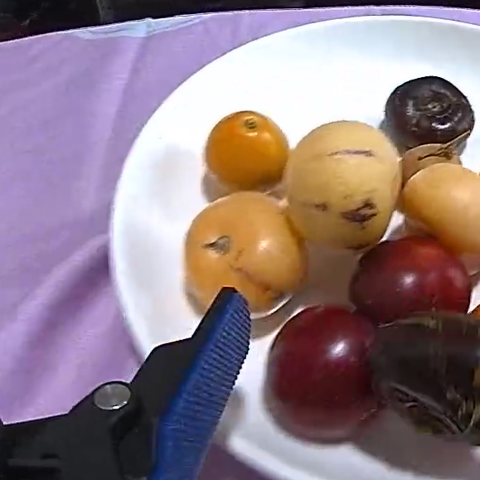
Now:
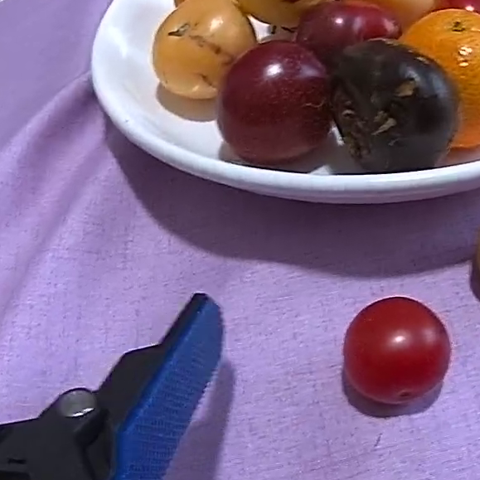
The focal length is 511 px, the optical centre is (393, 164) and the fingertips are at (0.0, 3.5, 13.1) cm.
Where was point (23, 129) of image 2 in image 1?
[31, 298]
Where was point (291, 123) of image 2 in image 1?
[348, 410]
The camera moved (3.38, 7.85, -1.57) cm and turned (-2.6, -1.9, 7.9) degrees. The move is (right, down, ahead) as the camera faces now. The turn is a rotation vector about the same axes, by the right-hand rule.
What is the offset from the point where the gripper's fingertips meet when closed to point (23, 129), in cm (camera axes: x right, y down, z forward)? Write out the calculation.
Match in image 1: (31, 298)
Lens distortion: too large to triangulate
Depth by eye ≈ 18.1 cm
Right of the camera ≈ -16.3 cm
Down from the camera ≈ -1.5 cm
From the fingertips = (right, down, depth) - fingertips = (-16.3, -1.5, 18.1) - (0.0, 3.5, 13.1) = (-16.3, -5.0, 5.0) cm
Between the fingers? no
